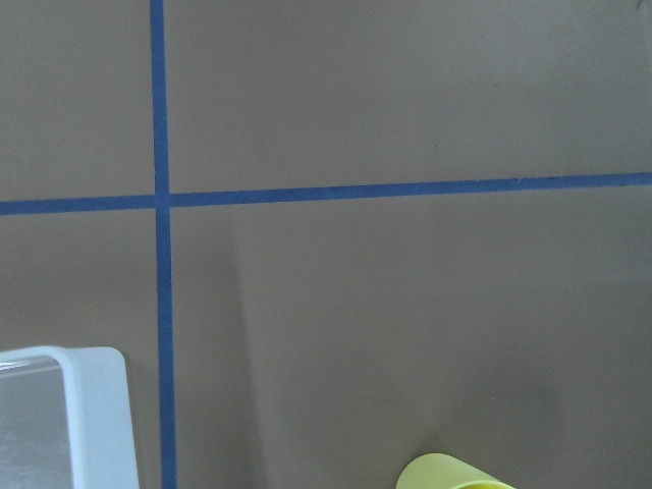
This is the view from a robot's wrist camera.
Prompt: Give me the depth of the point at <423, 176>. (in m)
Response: 0.355 m

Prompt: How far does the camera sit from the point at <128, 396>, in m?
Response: 0.315 m

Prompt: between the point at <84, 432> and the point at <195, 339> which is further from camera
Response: The point at <195, 339>

